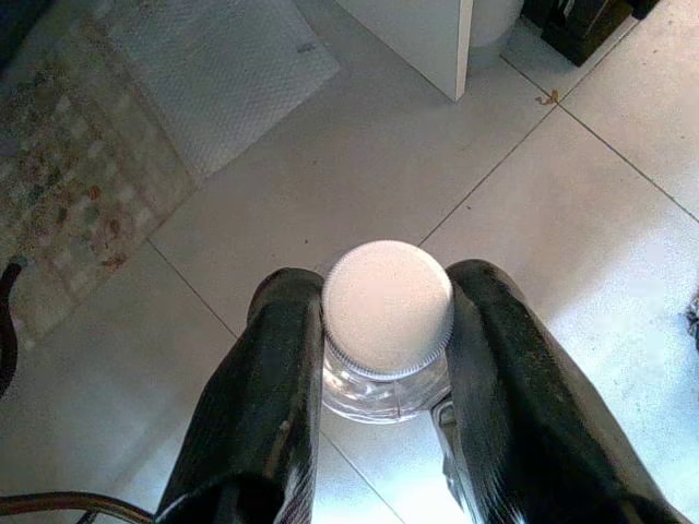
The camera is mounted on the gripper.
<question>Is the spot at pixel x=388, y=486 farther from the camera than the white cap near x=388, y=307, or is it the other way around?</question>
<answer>That's the spot at pixel x=388, y=486.</answer>
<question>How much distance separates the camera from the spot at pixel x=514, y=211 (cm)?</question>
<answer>About 61.7cm from the camera.</answer>
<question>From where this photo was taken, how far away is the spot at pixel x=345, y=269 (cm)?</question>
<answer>The camera is 9.0cm from the spot at pixel x=345, y=269.</answer>
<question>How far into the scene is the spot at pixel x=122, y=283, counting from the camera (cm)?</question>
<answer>It's about 76.9cm away.</answer>
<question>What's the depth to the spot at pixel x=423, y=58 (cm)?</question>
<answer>The camera is 57.4cm from the spot at pixel x=423, y=58.</answer>
